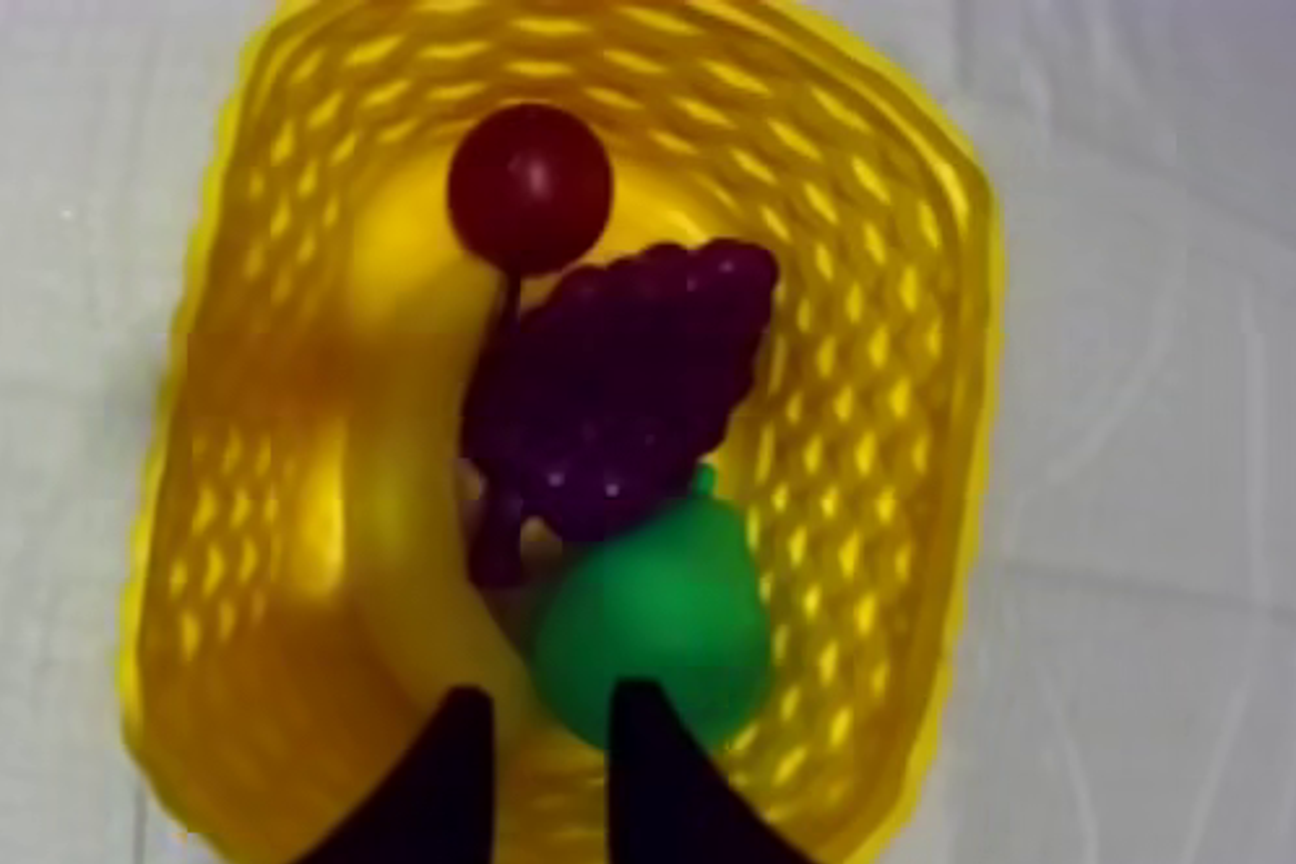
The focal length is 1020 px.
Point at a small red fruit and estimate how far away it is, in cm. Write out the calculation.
Pixel: (529, 175)
Edge pixels: (529, 105), (529, 277)
Apparent size = 277 - 105 = 172 px
True size ≈ 4.8 cm
Depth = focal length · true size / apparent size = 1020 · 4.8 / 172 = 28.5 cm
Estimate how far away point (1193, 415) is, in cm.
34.7
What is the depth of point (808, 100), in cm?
23.9
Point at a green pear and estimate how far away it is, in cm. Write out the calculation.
Pixel: (657, 618)
Edge pixels: (555, 716), (755, 581)
Apparent size = √((755 - 555)² + (716 - 581)²) = 241 px
True size ≈ 6.4 cm
Depth = focal length · true size / apparent size = 1020 · 6.4 / 241 = 27.1 cm
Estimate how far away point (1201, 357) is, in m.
0.348
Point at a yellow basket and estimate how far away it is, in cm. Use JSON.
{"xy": [914, 339], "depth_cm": 25.2}
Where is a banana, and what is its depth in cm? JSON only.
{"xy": [399, 443], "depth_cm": 27.1}
